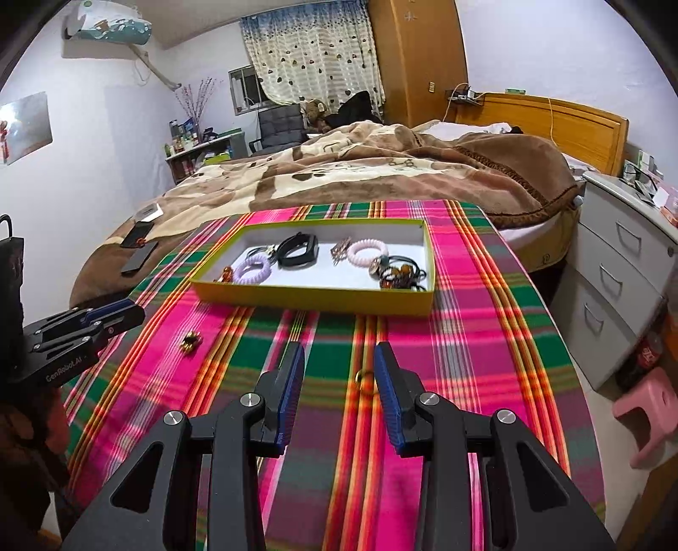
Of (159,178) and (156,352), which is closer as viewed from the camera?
(156,352)

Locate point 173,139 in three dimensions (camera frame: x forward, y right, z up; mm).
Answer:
(2001, -1697, 1502)

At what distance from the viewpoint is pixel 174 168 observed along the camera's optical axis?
2085 mm

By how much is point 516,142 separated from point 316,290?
889mm

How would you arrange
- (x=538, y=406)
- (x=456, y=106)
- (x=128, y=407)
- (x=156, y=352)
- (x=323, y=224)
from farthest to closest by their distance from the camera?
(x=456, y=106) → (x=323, y=224) → (x=156, y=352) → (x=128, y=407) → (x=538, y=406)

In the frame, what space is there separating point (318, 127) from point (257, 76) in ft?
2.94

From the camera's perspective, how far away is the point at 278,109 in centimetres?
212.5

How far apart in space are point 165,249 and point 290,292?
21.55 inches

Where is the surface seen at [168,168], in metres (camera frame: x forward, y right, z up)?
(1.988, -1.666, 1.138)

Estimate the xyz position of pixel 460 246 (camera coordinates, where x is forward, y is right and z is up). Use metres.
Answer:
(0.329, 0.170, 0.053)

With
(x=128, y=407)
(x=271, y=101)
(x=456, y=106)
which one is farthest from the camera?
(x=271, y=101)

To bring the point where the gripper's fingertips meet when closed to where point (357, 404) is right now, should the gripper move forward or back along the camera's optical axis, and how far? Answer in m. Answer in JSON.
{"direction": "forward", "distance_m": 0.052}

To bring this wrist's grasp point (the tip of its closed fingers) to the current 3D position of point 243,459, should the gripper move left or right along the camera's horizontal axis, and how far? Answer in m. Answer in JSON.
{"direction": "left", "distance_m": 0.025}

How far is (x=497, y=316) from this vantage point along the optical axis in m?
0.22

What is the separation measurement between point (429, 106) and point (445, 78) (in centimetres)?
30.9

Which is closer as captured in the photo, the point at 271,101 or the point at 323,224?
the point at 323,224

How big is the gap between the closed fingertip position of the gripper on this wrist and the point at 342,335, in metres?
0.11

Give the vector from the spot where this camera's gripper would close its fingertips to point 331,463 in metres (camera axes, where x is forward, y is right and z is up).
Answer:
(0.016, -0.005, -0.084)

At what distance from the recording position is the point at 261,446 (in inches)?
2.52

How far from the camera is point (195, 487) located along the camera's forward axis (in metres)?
0.05

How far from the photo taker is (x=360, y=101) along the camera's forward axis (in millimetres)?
2129

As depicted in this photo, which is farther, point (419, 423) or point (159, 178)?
point (159, 178)

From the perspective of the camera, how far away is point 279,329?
254 mm

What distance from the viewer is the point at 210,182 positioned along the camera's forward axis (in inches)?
41.56

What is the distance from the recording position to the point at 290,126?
2207mm

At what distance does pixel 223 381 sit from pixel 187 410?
0.147ft

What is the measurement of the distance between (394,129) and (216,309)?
4.546 ft
